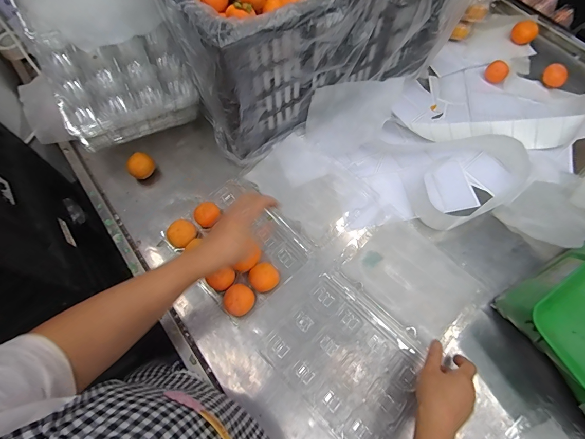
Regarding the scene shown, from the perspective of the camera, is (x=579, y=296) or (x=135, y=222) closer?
(x=579, y=296)

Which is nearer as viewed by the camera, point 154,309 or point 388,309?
point 154,309

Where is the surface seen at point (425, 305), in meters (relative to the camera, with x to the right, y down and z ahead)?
(0.226, 0.147, 0.560)

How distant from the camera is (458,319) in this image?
54.8 cm

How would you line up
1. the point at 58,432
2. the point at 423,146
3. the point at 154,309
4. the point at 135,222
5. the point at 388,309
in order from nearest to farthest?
the point at 58,432 < the point at 154,309 < the point at 388,309 < the point at 135,222 < the point at 423,146

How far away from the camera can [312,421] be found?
1.597 feet

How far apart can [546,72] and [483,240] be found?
0.46m

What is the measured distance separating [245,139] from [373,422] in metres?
0.51

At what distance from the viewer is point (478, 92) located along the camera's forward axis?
0.76m

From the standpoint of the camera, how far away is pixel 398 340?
20.89 inches

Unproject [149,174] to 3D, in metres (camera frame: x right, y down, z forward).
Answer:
(-0.286, -0.091, 0.655)

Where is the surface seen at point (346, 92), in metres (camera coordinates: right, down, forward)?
(0.109, -0.257, 0.666)

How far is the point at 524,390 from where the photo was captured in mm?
506

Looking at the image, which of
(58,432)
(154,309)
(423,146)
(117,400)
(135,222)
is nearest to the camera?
(58,432)

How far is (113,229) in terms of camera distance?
23.55 inches

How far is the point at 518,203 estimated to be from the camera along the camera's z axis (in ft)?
2.11

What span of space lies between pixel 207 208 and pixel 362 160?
327 mm

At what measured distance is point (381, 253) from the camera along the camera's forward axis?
0.60 m

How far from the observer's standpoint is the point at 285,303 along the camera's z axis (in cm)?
55.6

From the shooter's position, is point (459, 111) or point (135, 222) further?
point (459, 111)

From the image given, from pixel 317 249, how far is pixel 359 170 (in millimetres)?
194

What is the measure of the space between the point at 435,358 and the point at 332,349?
152 mm

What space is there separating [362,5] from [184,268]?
47.9cm
